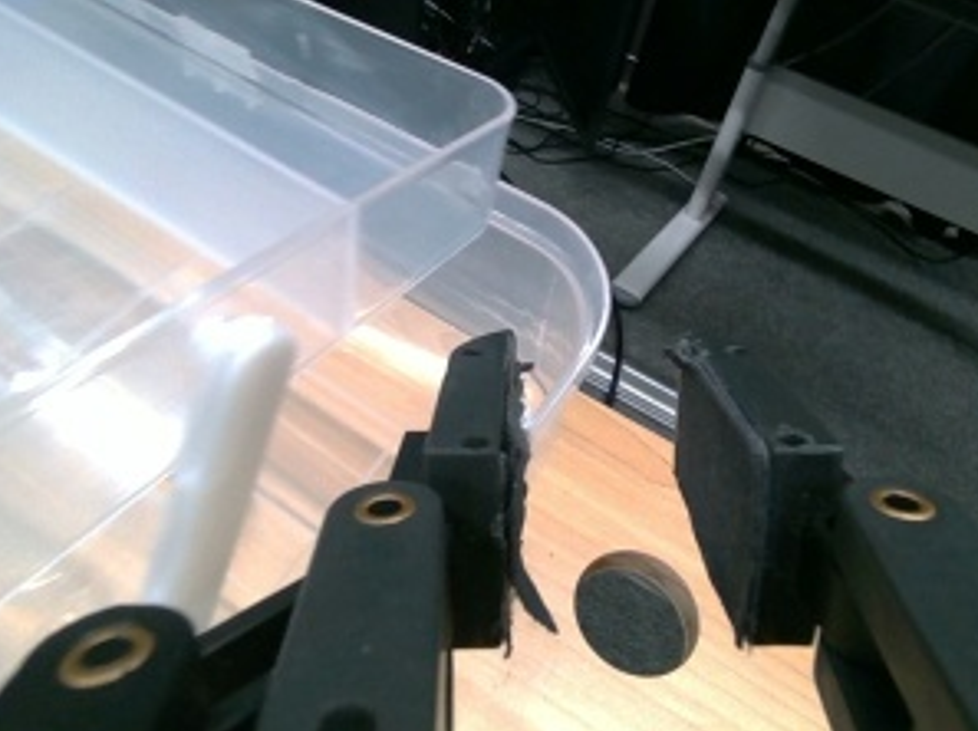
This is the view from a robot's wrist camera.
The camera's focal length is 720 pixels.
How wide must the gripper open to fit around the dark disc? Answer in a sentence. I'd estimate 1.9 inches.
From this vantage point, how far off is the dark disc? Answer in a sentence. It's 10.9 inches away.
